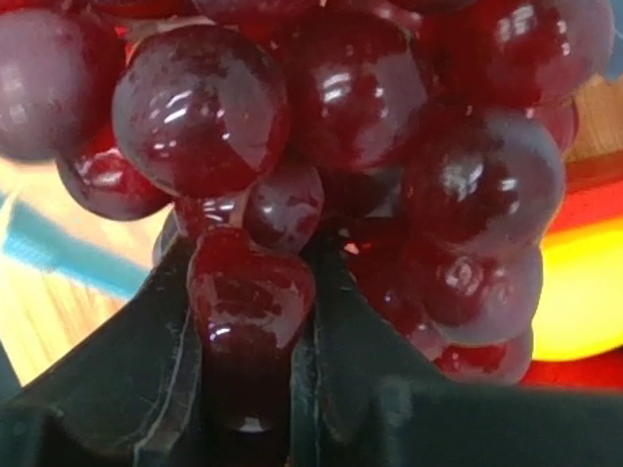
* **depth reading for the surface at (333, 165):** 11 centimeters
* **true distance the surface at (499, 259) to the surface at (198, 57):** 5 centimeters
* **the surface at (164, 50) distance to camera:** 9 centimeters
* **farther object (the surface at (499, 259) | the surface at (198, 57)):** the surface at (499, 259)
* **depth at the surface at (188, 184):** 10 centimeters
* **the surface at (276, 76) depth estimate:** 10 centimeters
